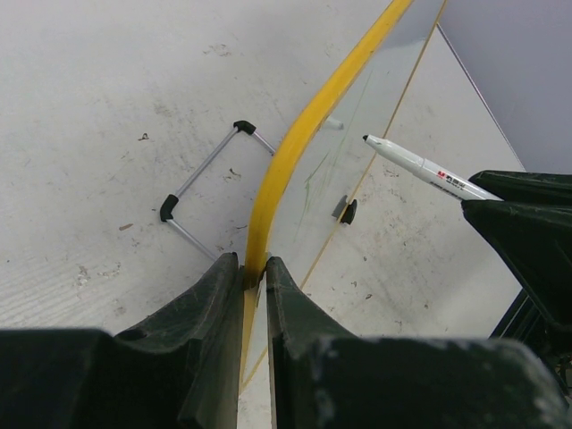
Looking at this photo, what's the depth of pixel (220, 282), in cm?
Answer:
roughly 11.0 cm
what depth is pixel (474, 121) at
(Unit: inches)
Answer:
roughly 28.4 in
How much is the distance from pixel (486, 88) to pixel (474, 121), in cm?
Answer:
roughly 16.0 cm
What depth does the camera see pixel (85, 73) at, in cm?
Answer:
roughly 35.5 cm
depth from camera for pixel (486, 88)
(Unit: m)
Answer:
roughly 0.825 m
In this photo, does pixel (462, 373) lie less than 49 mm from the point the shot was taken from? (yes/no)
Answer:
yes
